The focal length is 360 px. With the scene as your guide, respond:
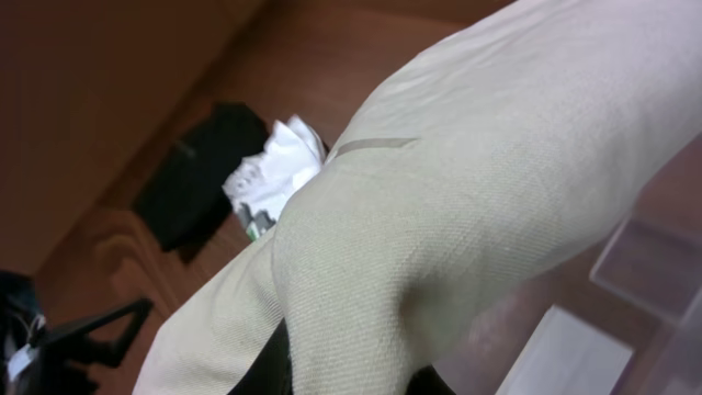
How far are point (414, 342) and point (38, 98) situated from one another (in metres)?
0.790

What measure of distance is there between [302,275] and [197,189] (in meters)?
0.514

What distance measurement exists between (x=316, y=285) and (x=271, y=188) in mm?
421

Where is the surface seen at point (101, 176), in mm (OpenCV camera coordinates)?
(-509, -42, 729)

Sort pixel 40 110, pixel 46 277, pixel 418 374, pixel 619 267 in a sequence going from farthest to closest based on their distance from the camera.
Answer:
1. pixel 46 277
2. pixel 40 110
3. pixel 619 267
4. pixel 418 374

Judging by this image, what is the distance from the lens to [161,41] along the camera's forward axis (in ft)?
2.273

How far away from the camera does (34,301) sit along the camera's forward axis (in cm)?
67.0

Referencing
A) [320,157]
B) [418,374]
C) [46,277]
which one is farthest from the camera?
[46,277]

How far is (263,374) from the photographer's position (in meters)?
0.060

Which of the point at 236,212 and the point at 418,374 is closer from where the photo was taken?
the point at 418,374

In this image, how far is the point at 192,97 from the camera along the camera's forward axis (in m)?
0.744

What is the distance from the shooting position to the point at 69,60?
61.5 centimetres

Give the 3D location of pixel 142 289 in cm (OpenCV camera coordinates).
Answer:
(-32.6, 14.7, 55.9)

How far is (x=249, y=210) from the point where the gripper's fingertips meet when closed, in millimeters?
421

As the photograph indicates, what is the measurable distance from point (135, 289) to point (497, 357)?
0.536m

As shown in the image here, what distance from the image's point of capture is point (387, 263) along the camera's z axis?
7.8cm

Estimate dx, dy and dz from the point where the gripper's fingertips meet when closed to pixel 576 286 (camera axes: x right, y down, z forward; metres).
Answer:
(0.210, 0.048, 0.228)

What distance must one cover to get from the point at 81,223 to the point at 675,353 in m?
0.914

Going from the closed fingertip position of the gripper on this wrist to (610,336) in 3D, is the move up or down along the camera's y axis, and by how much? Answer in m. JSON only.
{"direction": "down", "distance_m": 0.083}

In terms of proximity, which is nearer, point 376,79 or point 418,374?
point 418,374

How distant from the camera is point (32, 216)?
682mm

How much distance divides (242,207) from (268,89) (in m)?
0.253

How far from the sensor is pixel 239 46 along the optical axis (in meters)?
0.753

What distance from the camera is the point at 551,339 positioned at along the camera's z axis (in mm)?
313

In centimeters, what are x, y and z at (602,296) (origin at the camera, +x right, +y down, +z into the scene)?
(22.5, 8.9, 31.1)

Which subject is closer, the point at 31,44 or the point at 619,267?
the point at 619,267

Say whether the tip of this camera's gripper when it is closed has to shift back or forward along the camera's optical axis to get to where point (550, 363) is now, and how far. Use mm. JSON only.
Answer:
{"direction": "forward", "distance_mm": 211}
